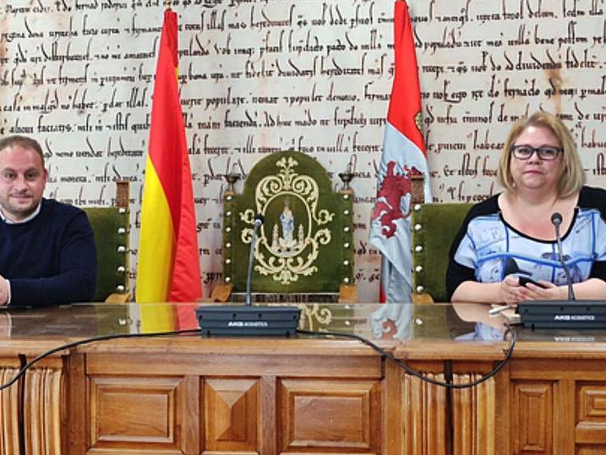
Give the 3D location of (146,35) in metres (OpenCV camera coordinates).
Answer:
(-0.80, -0.98, 4.09)

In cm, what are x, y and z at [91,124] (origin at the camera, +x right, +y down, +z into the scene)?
(-109, -53, 412)

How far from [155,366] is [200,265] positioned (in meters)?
2.44

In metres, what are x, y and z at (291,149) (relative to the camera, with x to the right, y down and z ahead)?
(-0.06, -0.39, 4.03)

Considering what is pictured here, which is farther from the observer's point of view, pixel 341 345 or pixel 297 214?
pixel 297 214

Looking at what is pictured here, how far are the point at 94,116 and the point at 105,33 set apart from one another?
426 mm

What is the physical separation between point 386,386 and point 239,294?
92.4 inches

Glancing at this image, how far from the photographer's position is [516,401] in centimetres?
160

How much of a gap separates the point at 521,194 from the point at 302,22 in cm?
184

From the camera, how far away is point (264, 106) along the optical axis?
4.06m

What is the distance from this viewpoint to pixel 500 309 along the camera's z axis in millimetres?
2075

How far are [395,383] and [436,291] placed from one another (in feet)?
6.03

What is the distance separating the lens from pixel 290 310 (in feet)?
5.64

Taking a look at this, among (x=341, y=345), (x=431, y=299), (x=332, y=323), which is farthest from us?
(x=431, y=299)

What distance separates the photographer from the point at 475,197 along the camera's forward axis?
4.02m

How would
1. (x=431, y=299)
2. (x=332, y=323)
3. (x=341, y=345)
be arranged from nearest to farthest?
(x=341, y=345) → (x=332, y=323) → (x=431, y=299)

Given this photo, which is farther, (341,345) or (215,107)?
(215,107)

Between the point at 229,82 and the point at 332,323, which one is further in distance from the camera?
the point at 229,82

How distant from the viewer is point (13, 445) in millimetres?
1605

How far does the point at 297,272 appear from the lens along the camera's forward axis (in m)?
3.87

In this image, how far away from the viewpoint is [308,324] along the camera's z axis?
1.90 m

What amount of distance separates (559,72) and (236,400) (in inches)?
114

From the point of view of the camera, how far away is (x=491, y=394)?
156 centimetres
